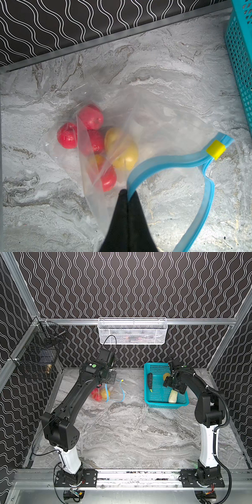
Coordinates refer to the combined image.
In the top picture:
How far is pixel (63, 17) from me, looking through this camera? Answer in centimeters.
34.9
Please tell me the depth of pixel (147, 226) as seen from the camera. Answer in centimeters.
6.8
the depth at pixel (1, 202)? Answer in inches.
15.2
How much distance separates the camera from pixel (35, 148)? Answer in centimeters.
38.8
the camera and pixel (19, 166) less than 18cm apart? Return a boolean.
false
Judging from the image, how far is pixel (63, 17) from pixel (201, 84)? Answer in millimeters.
380
